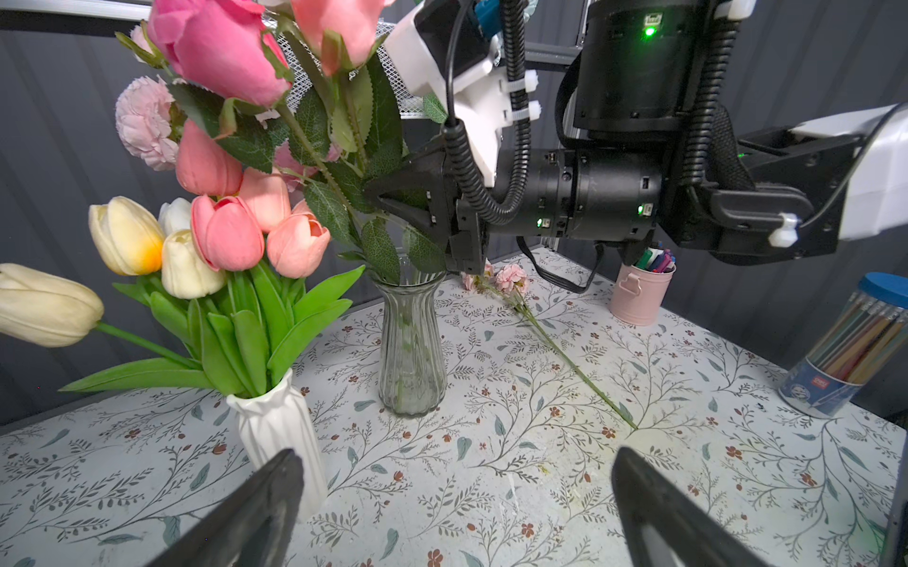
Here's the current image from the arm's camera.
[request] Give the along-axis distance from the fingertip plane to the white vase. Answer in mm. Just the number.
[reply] 134
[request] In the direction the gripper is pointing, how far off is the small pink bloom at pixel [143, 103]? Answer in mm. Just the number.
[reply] 231
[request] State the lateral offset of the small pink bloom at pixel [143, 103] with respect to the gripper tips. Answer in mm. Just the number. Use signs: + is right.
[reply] -254
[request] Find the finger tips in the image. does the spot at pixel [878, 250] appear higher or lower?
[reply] higher
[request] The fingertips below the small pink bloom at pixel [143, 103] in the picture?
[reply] yes
